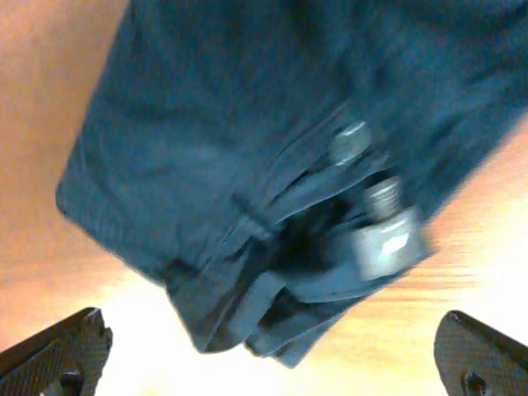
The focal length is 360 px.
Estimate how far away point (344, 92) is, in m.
0.230
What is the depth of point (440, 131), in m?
0.217
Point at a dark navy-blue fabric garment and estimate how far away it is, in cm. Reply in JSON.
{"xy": [205, 187], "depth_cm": 28.7}
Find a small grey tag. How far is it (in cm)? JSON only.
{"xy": [391, 248], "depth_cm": 23.9}
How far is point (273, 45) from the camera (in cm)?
24.3
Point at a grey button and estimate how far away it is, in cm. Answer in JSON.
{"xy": [352, 141], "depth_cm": 23.3}
